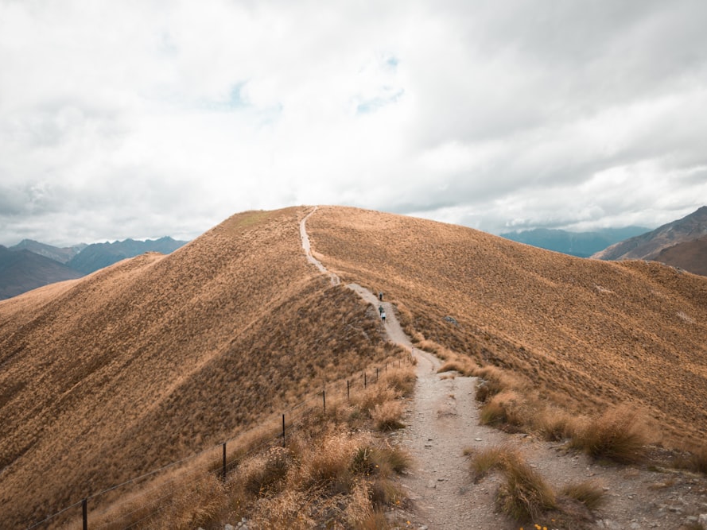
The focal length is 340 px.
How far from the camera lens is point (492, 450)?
809 centimetres

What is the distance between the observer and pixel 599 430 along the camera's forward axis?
299 inches

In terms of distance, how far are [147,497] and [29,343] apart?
64.0m

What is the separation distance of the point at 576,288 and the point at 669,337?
489 inches

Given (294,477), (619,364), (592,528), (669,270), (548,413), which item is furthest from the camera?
(669,270)

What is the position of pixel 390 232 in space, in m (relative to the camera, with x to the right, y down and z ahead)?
(7.25, -6.31, 66.86)

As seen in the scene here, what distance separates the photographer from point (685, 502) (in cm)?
544

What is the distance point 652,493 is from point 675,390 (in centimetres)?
3693

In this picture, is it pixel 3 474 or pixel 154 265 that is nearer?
pixel 3 474

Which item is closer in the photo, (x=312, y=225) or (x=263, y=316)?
(x=263, y=316)

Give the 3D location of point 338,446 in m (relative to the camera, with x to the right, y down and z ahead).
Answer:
(-0.36, 4.33, 8.19)

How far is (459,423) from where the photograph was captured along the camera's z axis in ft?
36.7

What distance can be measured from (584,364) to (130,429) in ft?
132

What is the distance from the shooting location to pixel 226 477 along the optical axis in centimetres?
1027

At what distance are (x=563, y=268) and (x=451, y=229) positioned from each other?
859 inches

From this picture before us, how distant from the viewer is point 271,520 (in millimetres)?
6683

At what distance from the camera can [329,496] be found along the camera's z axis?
7.10 m

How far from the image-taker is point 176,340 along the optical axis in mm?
40554

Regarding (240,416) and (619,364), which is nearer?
(240,416)

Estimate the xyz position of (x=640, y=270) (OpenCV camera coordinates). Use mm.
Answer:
(54346, 1091, 65335)

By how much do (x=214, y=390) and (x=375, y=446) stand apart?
2073cm

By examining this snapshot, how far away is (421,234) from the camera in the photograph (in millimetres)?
66962

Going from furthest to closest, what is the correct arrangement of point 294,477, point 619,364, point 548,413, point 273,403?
point 619,364 → point 273,403 → point 548,413 → point 294,477
